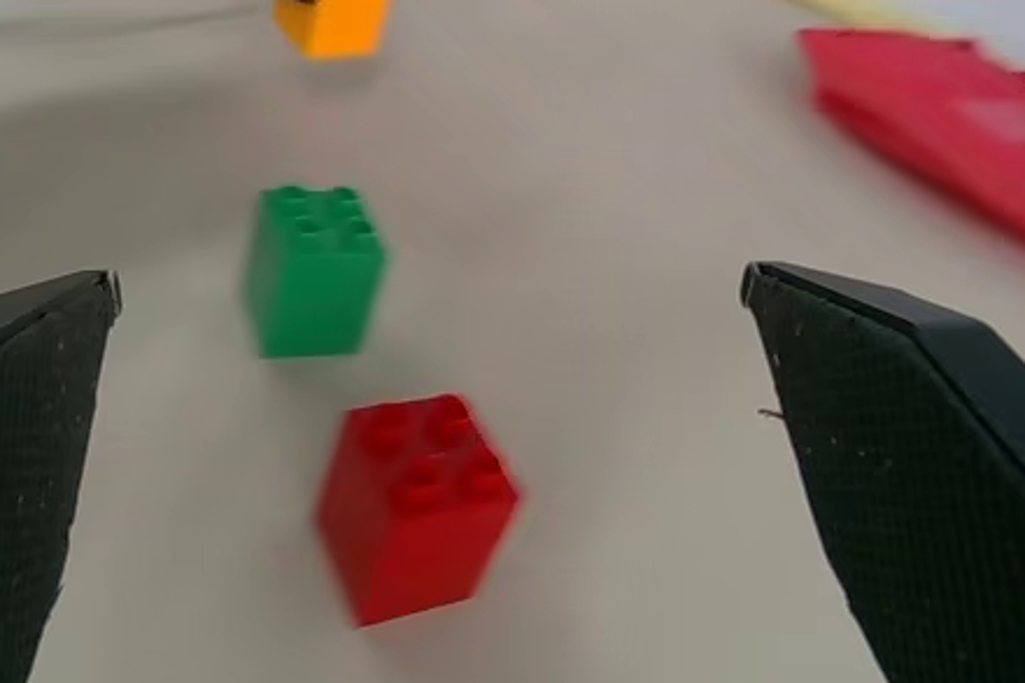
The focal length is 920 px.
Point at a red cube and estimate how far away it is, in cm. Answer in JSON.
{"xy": [420, 497], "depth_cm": 18.7}
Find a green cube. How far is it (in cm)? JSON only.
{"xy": [317, 259], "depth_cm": 24.9}
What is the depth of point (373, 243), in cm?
25.4
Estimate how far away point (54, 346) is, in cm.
8.3
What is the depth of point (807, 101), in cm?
55.8
